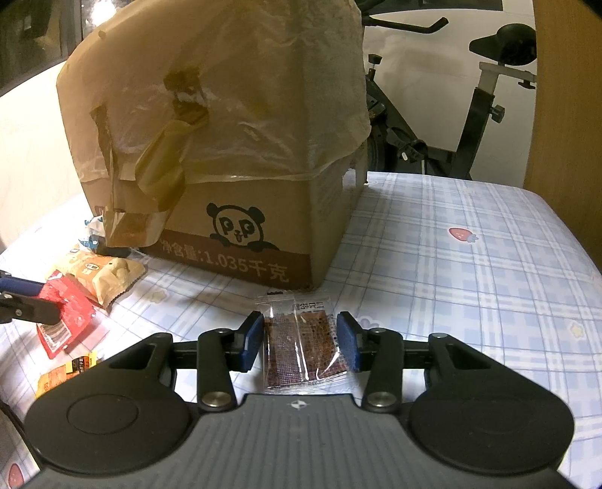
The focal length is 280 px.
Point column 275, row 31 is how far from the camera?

about 10.1 cm

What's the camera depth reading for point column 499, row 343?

about 13.7 cm

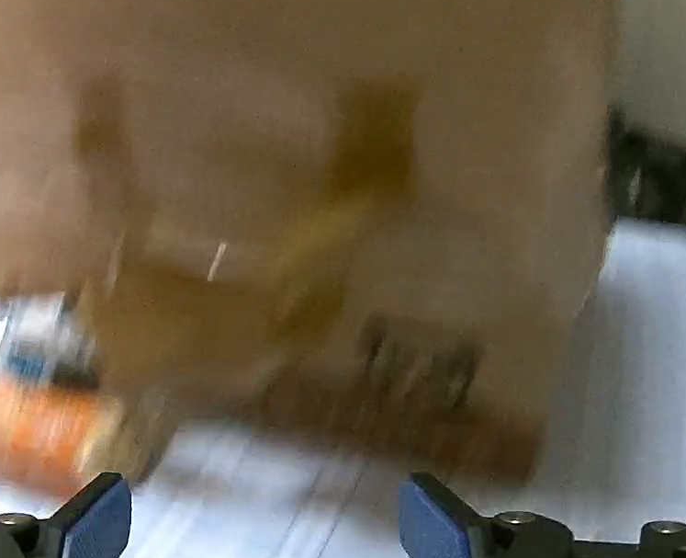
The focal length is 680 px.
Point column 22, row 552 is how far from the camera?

about 8.4 cm

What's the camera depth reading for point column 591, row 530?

about 24.8 cm

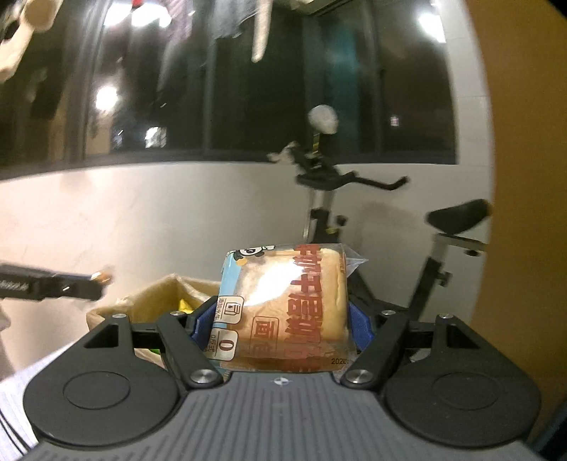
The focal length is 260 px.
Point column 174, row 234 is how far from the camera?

about 119.7 cm

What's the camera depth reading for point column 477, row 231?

about 75.1 cm

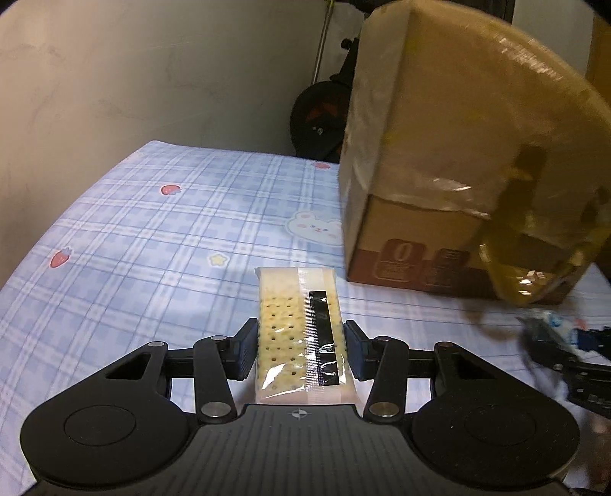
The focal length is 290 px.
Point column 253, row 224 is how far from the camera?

about 29.2 cm

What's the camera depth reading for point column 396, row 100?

about 14.2 cm

